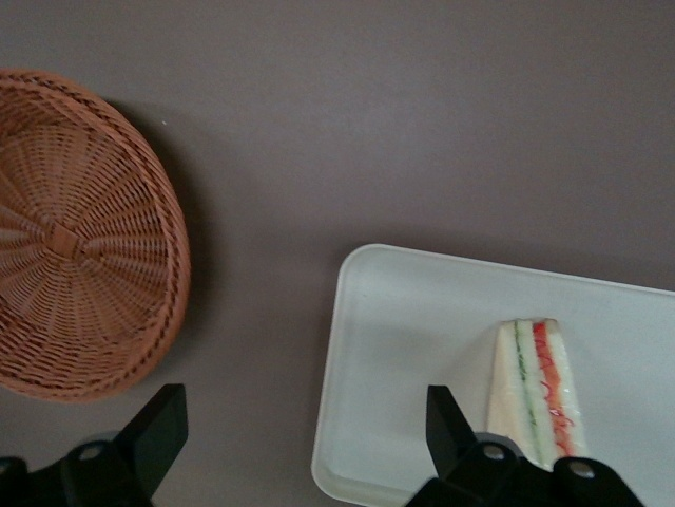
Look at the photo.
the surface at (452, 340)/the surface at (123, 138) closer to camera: The surface at (123, 138).
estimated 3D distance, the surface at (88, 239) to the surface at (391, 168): 29.2 cm.
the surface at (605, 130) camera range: 32.3 cm.
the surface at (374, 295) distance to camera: 37.4 cm.
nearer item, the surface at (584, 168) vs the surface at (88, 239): The surface at (584, 168).
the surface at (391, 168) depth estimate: 35.1 cm.
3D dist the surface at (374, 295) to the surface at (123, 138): 24.3 cm.
